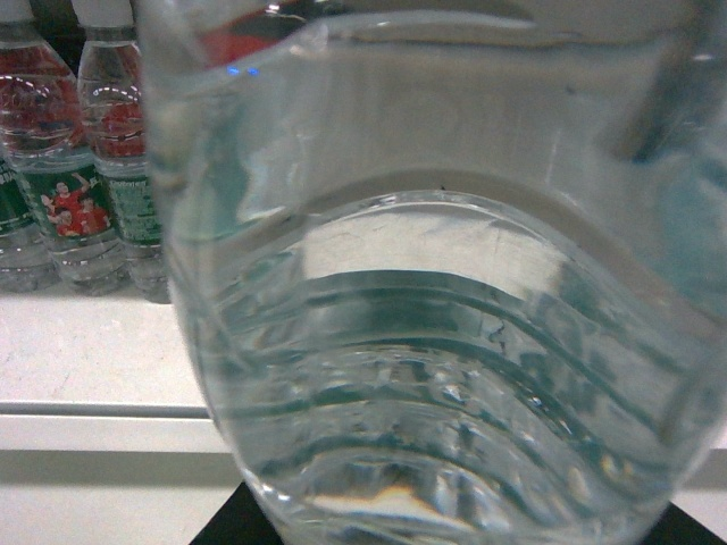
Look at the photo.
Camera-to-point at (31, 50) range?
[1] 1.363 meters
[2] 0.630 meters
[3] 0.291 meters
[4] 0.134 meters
3
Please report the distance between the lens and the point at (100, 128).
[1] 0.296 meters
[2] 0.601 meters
1
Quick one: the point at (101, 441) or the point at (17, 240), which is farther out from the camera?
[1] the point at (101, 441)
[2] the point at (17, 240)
2
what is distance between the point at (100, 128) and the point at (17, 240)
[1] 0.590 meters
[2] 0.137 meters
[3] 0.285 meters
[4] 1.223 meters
2
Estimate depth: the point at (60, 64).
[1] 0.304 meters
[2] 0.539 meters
1
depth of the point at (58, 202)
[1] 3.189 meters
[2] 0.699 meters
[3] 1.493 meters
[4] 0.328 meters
4
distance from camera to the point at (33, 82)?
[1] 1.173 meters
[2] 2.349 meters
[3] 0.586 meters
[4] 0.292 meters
4
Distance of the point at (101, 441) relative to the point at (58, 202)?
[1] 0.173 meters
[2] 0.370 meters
1
